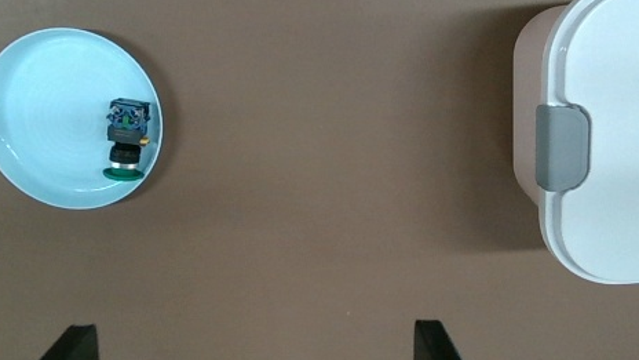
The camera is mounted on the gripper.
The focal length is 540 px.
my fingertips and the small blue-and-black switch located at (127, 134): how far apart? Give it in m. 0.390m
